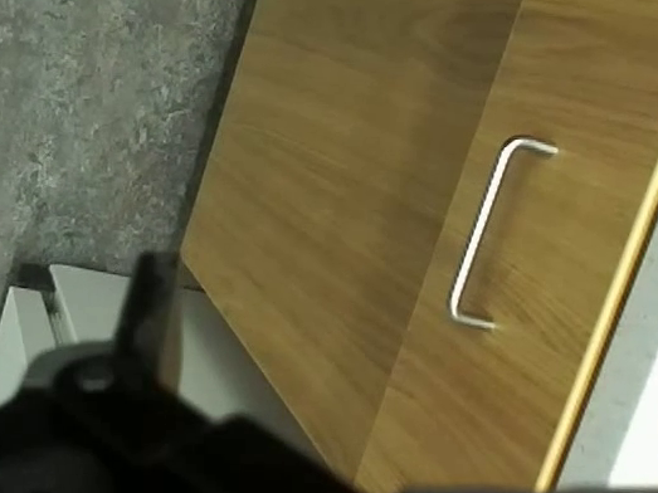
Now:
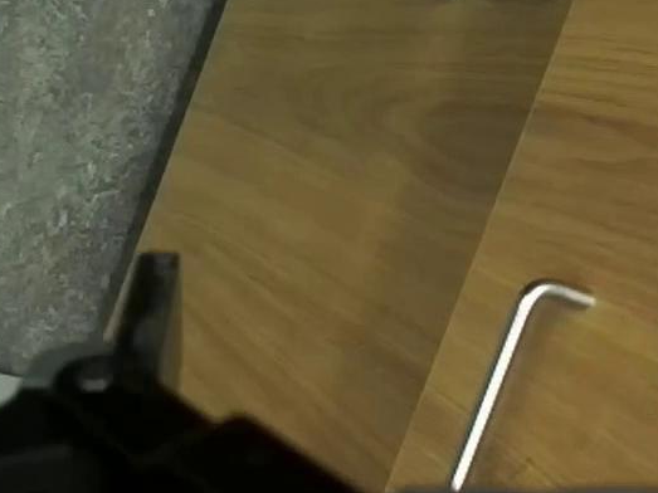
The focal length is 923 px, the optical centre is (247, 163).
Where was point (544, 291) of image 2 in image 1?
[519, 143]
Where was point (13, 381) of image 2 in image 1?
[108, 277]
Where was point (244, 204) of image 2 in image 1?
[300, 110]
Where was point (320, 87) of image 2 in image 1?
[360, 7]
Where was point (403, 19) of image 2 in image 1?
out of view
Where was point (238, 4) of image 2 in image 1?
out of view
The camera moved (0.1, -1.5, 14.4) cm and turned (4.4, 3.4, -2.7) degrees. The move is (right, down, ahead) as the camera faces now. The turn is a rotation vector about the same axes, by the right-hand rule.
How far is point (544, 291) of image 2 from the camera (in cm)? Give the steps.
In image 1: (519, 143)
Lens distortion: small
With the camera's turn undone = (519, 143) rotated by (-4.4, -3.4, 2.7) degrees = (460, 225)
Shift in x = 460 − 544 = -84 px
Pixels from centre = 460 − 247 = 213 px
Depth = (focal length × move right − pixels from centre × move ahead) / shift = (923 × 0.1 − 213 × 14.4) / (-84) = (92.3 − 3067.2) / (-84) = -2974.9 / (-84) = 35.4 cm
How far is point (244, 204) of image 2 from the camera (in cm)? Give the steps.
In image 1: (300, 110)
Lens distortion: small
With the camera's turn undone = (300, 110) rotated by (-4.4, -3.4, 2.7) degrees = (246, 182)
Shift in y = 182 − 204 = -22 px
Pixels from centre = 182 − 163 = 19 px
Depth = (focal length × move down − pixels from centre × move ahead) / shift = (923 × (-1.5) − 19 × 14.4) / (-22) = (-1384.5 − 273.6) / (-22) = -1658.1 / (-22) = 75.4 cm
